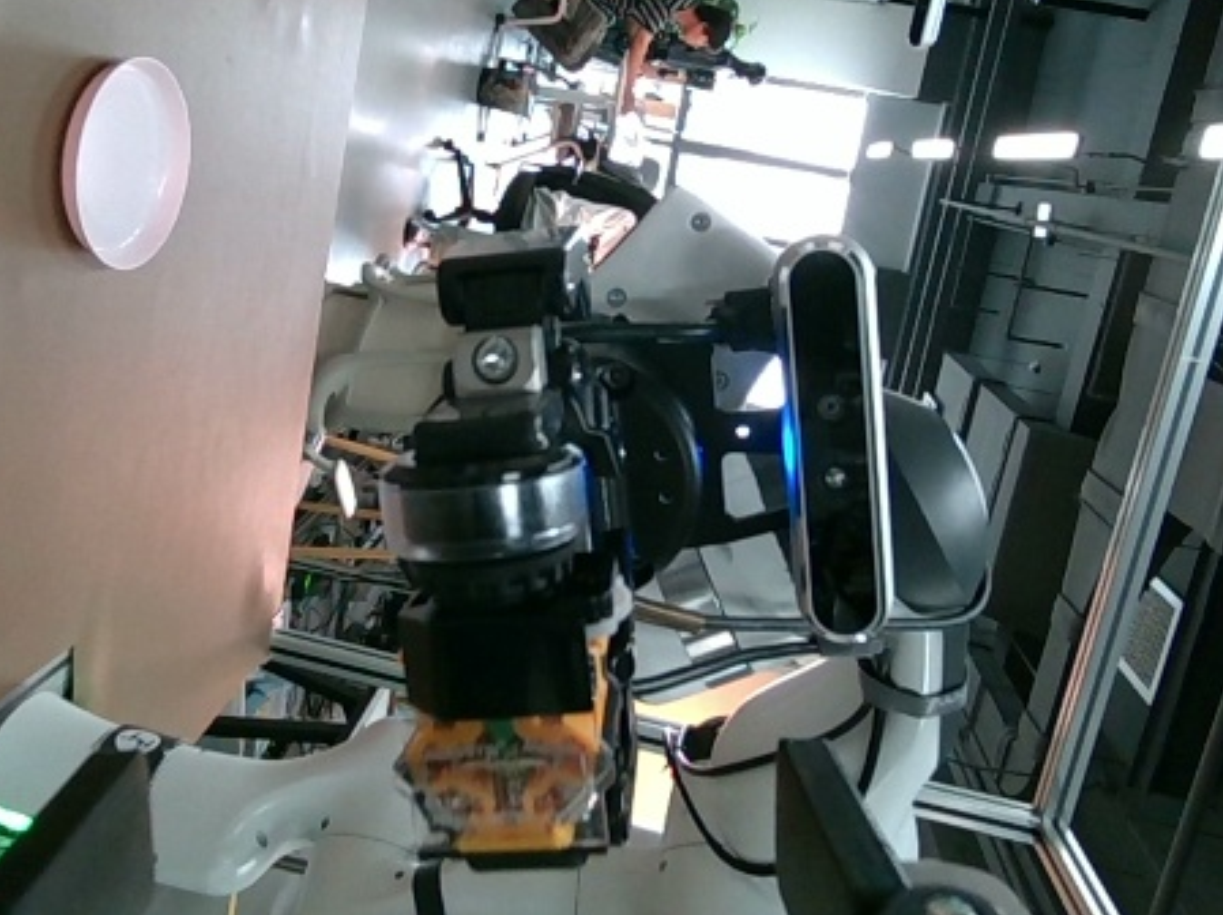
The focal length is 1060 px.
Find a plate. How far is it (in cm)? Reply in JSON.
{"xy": [126, 153], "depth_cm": 90.6}
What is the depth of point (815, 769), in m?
0.136
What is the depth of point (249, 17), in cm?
111.3
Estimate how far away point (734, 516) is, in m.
0.304
